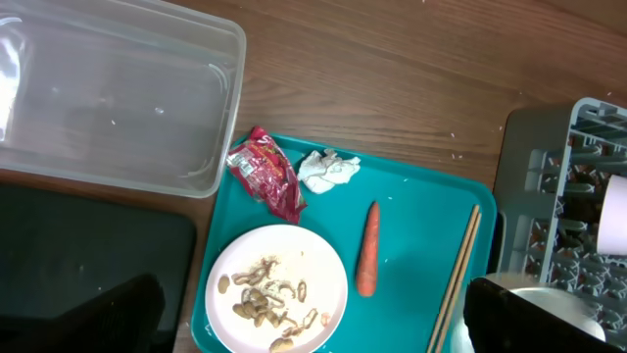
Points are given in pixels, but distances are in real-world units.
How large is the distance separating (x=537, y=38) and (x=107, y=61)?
0.645m

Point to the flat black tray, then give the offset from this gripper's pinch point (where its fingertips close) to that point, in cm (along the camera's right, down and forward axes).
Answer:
(88, 256), offset (-27.6, 6.3, 29.1)

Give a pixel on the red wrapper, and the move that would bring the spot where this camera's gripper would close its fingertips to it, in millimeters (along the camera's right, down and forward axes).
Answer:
(267, 172), offset (-59, -40, 315)

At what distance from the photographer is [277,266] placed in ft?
1.397

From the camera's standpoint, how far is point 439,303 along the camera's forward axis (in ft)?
1.593

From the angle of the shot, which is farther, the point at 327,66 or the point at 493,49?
the point at 493,49

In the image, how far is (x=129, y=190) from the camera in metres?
0.399

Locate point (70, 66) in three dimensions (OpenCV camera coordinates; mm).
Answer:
(-298, -136, 384)

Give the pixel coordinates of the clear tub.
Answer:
(118, 98)

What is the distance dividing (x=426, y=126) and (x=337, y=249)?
22.9 cm

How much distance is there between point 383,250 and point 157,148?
340 mm

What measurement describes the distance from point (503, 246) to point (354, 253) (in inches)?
8.75

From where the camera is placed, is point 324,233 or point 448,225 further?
point 448,225

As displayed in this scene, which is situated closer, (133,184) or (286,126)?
(133,184)

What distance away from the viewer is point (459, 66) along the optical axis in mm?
493

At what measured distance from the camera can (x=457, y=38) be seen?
49.2 centimetres

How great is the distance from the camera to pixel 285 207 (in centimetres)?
42.2

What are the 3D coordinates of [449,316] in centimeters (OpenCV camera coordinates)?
(20.7, 21.3, 48.5)

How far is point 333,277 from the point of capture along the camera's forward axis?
437 mm

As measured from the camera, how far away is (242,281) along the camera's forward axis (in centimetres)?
41.7
